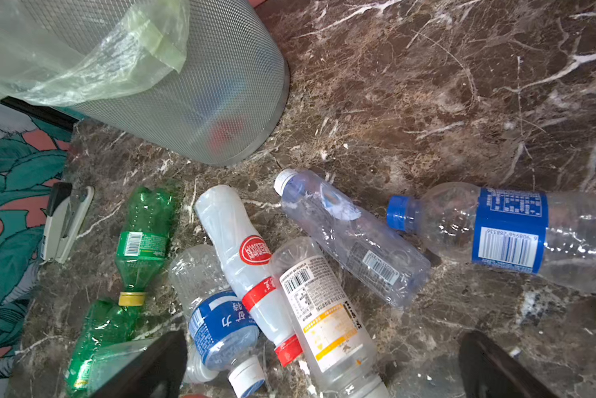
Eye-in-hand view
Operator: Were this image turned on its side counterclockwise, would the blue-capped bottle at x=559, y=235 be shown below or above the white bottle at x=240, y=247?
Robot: above
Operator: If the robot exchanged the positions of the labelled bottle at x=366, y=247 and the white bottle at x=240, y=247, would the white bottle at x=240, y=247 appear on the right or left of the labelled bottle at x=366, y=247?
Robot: right
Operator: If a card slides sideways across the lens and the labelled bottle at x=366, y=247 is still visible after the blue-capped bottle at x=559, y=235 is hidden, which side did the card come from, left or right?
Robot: right
